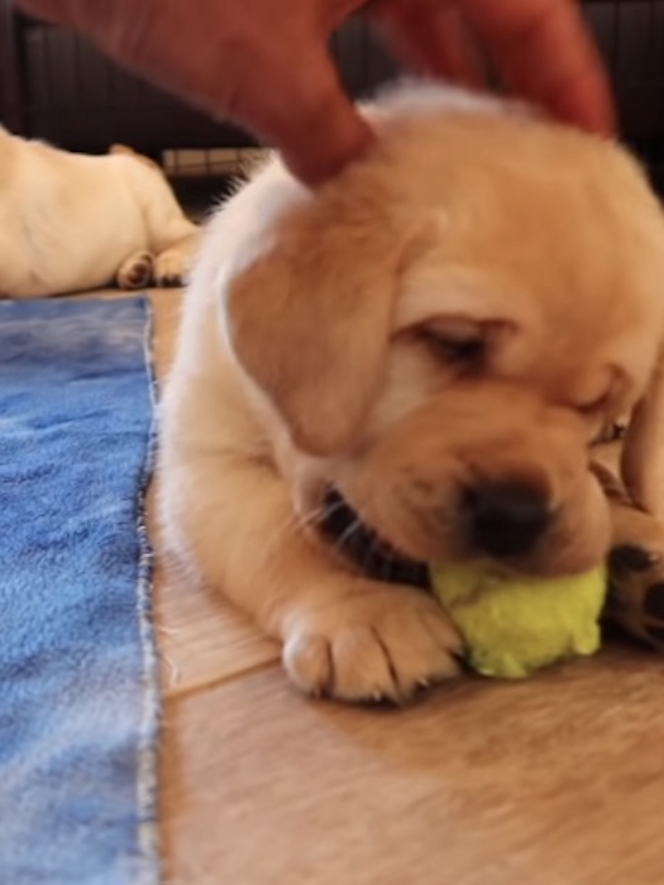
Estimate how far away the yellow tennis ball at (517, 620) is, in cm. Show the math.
Edge pixels: (430, 587), (607, 588)
True span ≈ 4.4 cm
Span in pixels = √((607 - 430)² + (588 - 587)²) = 177 px
Focal length ≈ 1130 px
Distance from the camera = focal length × true span / span in pixels = 1130 × 4.4 / 177 = 28.1 cm
